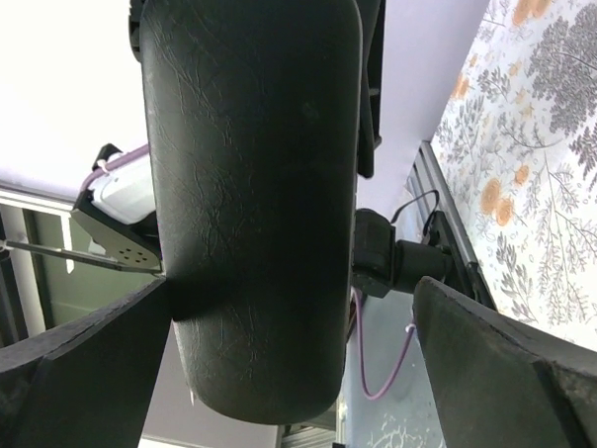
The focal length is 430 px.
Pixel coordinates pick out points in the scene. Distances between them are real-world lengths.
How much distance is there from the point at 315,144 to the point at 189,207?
3.9 centimetres

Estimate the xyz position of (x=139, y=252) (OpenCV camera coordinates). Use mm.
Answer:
(-181, 33, 484)

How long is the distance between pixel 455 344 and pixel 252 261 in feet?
0.19

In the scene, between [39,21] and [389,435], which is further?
[39,21]

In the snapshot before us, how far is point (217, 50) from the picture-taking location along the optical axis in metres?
0.10

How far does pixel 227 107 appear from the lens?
107mm

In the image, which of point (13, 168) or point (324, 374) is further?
point (13, 168)

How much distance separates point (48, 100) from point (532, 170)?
2.575 ft

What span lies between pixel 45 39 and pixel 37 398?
31.70 inches

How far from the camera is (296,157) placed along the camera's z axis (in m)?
0.11

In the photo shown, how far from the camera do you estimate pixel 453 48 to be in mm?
648

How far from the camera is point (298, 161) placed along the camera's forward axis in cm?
11.3

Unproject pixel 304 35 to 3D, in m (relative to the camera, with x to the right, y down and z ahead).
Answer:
(0.002, -0.045, 0.104)

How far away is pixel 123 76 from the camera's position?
72.8 centimetres

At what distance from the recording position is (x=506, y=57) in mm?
495

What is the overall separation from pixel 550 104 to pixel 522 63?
0.300 ft

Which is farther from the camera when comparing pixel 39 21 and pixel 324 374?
pixel 39 21

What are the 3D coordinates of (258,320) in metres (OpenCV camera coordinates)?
(-0.012, 0.029, 0.126)

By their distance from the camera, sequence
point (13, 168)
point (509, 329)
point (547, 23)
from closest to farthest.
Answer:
1. point (509, 329)
2. point (547, 23)
3. point (13, 168)

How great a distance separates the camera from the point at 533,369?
74 millimetres

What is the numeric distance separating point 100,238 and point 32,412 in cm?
43.9

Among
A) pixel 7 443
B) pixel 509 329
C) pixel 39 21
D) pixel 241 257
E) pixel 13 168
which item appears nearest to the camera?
pixel 7 443

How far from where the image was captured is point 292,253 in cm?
12.1
